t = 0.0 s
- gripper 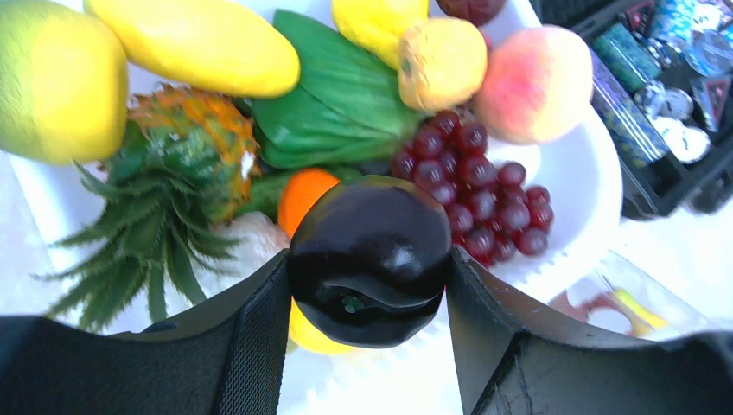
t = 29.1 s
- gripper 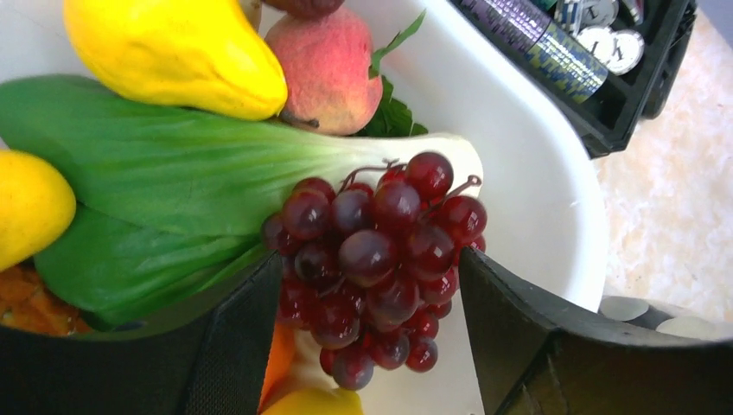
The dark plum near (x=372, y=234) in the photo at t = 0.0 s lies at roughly 0.12 metres from the camera.
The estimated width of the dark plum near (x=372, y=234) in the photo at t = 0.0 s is 0.05 metres.
